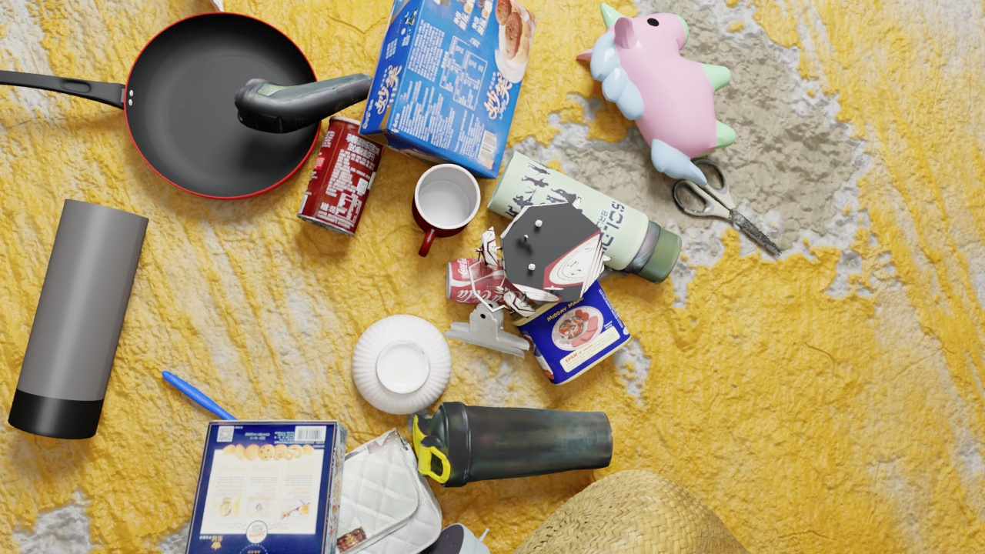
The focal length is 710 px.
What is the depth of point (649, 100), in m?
0.79
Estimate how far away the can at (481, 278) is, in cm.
83.2
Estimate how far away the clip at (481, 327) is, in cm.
80.7
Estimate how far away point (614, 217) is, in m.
0.80
